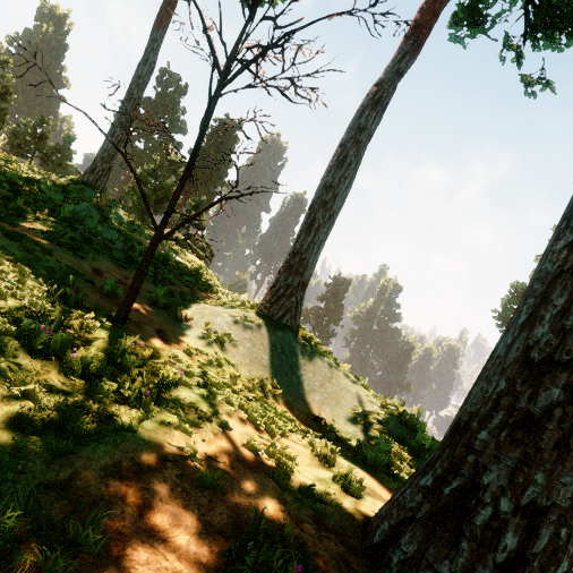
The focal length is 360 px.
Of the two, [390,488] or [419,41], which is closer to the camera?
[390,488]

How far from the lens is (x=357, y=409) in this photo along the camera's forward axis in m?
7.54

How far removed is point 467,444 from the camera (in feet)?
10.6

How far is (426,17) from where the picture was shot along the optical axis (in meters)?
9.88

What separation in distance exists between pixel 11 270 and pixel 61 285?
2.34ft

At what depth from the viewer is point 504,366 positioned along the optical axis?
3360mm

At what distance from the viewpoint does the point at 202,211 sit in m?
5.81

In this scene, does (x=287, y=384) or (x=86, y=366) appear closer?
(x=86, y=366)

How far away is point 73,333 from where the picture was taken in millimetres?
4805

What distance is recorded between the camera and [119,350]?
4700 millimetres

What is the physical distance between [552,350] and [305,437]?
11.6 ft

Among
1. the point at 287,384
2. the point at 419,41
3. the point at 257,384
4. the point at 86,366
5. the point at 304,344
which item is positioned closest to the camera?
the point at 86,366

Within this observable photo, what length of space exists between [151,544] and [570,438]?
334 cm

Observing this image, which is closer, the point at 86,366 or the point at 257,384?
the point at 86,366

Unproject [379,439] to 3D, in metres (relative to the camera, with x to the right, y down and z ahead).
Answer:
(1.51, 2.52, 5.90)

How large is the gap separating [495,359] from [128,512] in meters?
3.50

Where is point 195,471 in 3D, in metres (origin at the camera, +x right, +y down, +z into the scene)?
(-0.95, 1.92, 3.58)

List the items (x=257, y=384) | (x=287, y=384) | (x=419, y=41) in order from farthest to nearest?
(x=419, y=41)
(x=287, y=384)
(x=257, y=384)

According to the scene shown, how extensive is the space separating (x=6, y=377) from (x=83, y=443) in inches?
42.6

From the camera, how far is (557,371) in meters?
3.05

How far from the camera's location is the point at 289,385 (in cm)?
738

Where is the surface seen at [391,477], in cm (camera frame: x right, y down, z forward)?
(159, 294, 551)

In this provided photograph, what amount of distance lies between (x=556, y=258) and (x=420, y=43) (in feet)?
28.7
